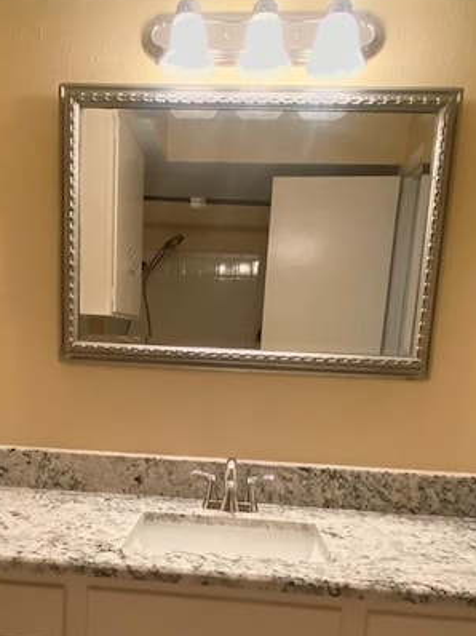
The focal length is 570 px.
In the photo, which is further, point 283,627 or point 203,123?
point 203,123

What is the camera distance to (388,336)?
1577 millimetres

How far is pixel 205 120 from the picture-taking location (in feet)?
5.34

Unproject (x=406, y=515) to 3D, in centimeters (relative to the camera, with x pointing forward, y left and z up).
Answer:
(152, -46, -55)

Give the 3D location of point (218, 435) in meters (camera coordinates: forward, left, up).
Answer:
(1.57, 0.06, -0.34)

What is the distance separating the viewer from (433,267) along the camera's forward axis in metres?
1.58

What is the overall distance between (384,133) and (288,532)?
1.05m

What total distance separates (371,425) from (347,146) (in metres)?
0.73

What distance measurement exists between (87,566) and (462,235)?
4.11 ft

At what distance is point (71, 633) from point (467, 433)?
1.14 metres

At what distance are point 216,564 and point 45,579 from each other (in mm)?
345

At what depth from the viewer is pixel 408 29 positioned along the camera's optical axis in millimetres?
1647

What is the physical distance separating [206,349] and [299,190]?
471mm

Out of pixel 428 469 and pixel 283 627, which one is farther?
pixel 428 469

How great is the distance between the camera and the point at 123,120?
5.35 feet

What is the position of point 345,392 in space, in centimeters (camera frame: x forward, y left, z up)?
(158, -29, -22)

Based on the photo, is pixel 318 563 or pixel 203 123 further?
pixel 203 123

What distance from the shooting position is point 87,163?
1.61 m

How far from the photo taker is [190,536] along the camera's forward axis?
4.51 feet

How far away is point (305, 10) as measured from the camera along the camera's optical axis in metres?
1.64

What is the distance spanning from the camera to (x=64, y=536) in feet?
3.76
